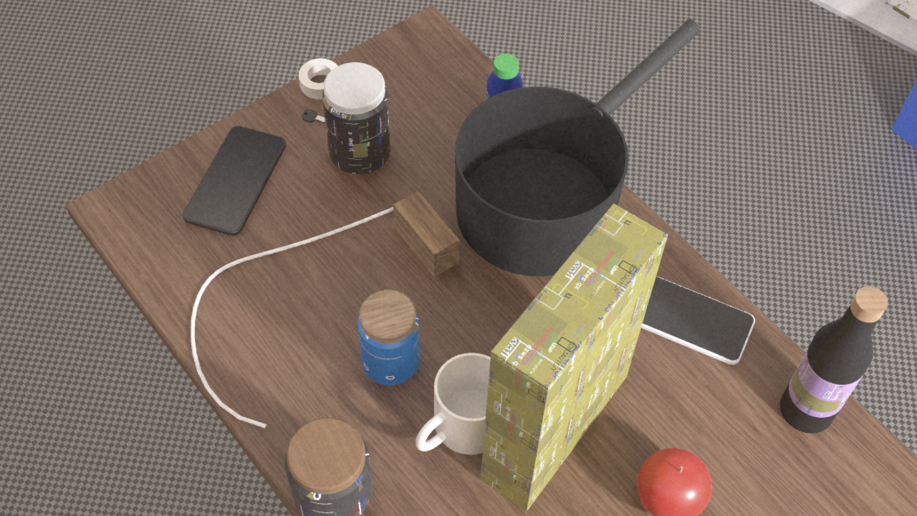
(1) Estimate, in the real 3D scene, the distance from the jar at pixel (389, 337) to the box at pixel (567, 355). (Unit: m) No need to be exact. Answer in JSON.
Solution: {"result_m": 0.3}
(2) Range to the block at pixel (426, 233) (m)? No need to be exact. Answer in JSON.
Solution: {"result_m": 1.4}
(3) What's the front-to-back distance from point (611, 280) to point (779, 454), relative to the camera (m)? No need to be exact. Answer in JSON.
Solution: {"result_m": 0.2}
